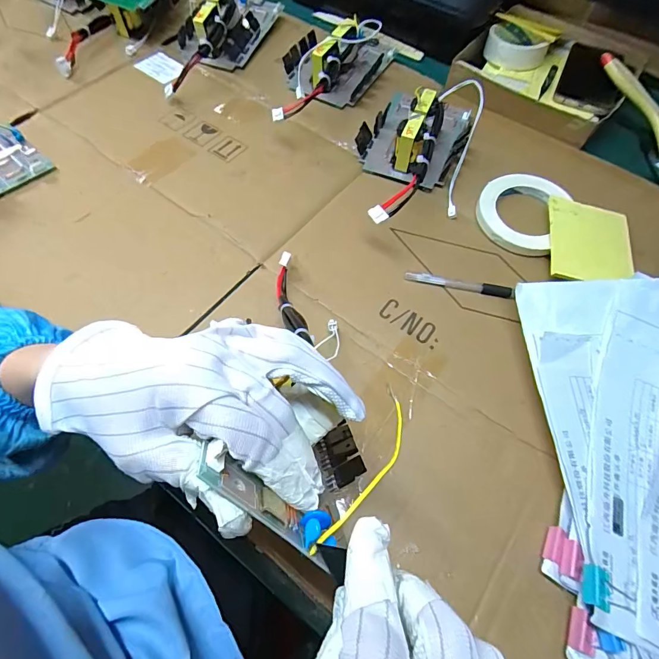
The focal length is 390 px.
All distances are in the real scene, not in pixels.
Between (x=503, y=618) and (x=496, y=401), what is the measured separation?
165 millimetres

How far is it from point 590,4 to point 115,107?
74.0 cm

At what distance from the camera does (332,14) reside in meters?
0.681

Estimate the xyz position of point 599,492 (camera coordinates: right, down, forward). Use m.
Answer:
(0.213, 0.128, 0.307)

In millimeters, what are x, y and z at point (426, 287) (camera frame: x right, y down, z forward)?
(103, -45, 415)

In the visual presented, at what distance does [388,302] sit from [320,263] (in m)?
0.085

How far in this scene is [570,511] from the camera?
303 mm

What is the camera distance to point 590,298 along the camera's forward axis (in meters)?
0.376

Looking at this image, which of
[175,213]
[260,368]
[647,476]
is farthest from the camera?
[175,213]

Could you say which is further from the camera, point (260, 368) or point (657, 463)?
point (657, 463)

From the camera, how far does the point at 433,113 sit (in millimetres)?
478

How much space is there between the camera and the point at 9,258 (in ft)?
1.388

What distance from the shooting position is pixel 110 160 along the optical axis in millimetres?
498

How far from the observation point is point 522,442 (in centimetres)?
34.4

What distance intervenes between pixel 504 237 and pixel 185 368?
39.5 cm

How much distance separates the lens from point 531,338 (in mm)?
360

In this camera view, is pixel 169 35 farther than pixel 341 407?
Yes

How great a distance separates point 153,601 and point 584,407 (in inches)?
16.13

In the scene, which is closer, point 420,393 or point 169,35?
point 420,393

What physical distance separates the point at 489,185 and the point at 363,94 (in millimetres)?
239

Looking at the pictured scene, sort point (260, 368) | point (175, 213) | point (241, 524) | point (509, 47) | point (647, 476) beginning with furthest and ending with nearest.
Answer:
point (509, 47)
point (175, 213)
point (647, 476)
point (260, 368)
point (241, 524)

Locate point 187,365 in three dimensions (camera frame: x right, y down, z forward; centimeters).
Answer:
(-6.4, 1.6, 17.6)

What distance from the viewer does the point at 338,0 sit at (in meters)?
0.654
